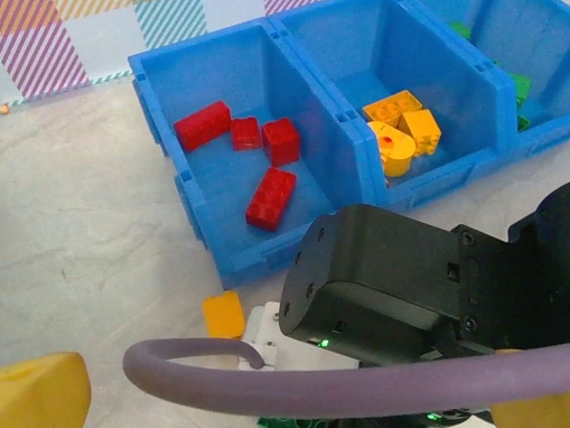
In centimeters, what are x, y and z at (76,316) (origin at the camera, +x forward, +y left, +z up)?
(40.1, 19.0, -9.4)

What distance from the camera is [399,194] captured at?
0.404 m

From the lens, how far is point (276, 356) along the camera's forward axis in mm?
255

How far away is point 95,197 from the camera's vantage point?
47.6 cm

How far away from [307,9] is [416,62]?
13.5 centimetres

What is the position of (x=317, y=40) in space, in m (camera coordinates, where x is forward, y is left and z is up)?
(0.508, -0.038, 0.201)

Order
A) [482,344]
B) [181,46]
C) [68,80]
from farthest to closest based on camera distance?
[68,80] > [181,46] > [482,344]

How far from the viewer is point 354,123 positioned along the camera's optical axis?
376 millimetres

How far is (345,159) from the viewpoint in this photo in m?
0.393

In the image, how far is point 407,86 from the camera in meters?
0.523

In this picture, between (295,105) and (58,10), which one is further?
(58,10)

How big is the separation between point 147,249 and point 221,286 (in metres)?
0.087

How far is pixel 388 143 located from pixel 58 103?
412mm

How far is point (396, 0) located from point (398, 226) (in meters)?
0.404

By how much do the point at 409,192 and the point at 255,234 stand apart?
154 mm

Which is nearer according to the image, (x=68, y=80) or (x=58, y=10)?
(x=58, y=10)

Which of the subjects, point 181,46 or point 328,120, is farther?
point 181,46

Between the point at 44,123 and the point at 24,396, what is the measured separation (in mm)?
552

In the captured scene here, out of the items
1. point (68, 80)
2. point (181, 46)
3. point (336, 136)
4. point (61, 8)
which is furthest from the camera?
point (68, 80)

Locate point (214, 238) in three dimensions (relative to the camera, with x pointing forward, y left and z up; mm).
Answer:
(350, 56, -19)

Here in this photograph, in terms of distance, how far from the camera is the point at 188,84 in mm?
474

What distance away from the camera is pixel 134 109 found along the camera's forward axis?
55.3cm

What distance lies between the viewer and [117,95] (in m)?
0.568
